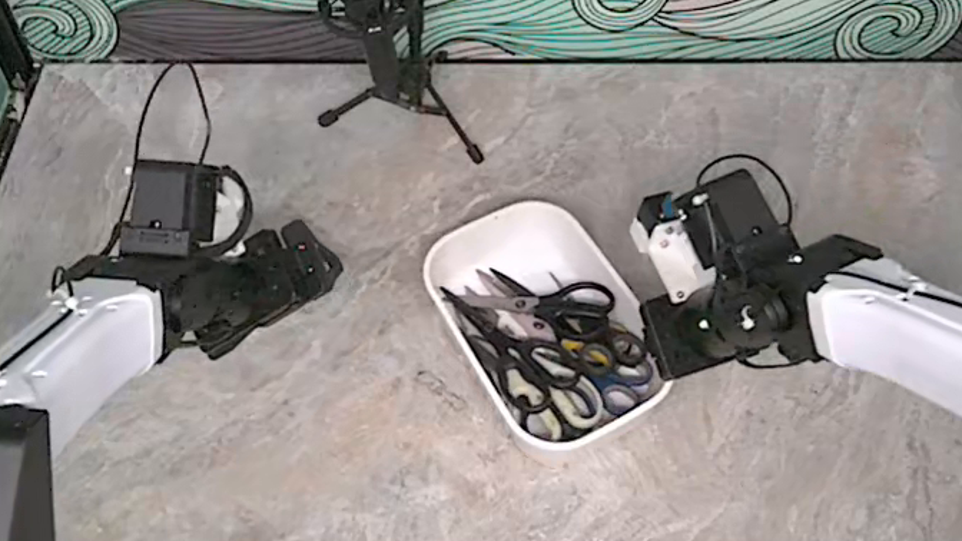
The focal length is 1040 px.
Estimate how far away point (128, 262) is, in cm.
69.2
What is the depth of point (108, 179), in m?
1.129
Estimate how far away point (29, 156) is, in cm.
115.1
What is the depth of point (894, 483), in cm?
91.2
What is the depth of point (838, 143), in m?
1.164
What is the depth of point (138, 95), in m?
1.206
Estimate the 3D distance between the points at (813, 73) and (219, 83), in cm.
69.4
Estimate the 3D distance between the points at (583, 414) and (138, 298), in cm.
44.2
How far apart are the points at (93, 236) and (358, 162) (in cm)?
28.6
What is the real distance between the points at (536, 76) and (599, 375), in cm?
42.1
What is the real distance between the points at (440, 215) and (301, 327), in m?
0.189
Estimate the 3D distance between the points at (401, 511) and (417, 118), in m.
0.451
